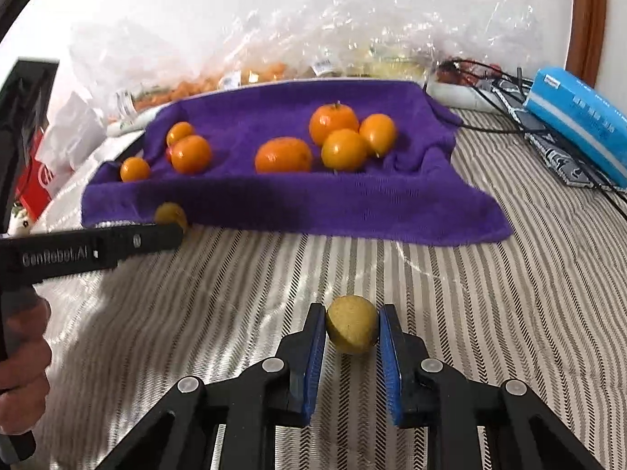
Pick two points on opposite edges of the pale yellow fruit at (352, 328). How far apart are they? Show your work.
Physical size ≈ 2.5 cm
Edges: (352, 295), (352, 354)
Size in pixels = 354 - 295 = 59 px
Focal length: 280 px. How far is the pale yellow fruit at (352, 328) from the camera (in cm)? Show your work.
Distance = focal length × physical size / size in pixels = 280 × 2.5 / 59 = 11.9 cm
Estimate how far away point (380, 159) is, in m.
0.213
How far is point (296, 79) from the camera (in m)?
0.336
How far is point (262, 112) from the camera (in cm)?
30.6
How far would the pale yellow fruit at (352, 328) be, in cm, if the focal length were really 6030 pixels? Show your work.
Distance = focal length × physical size / size in pixels = 6030 × 2.5 / 59 = 255.5 cm
